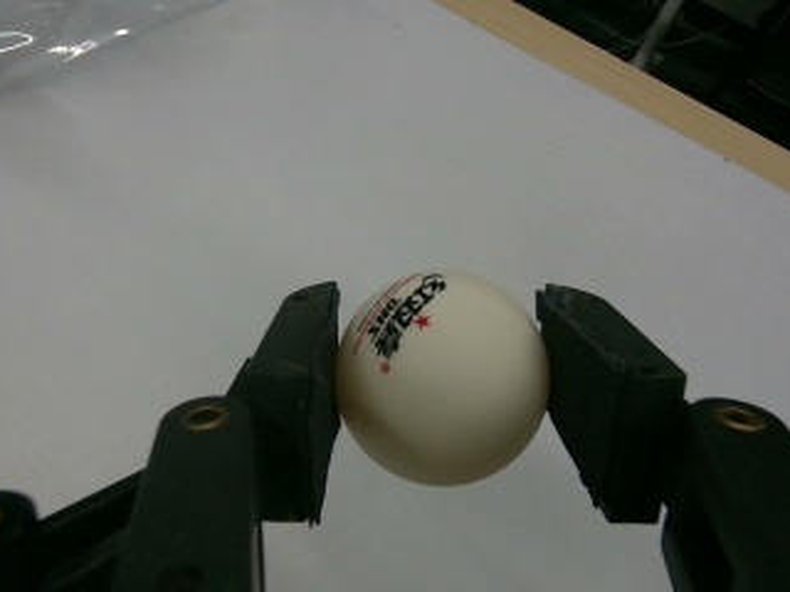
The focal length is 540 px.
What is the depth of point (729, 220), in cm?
31.4
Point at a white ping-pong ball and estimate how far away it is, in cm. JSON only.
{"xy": [443, 376], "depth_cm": 8.4}
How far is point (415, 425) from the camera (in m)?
0.085
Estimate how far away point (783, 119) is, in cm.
87.7
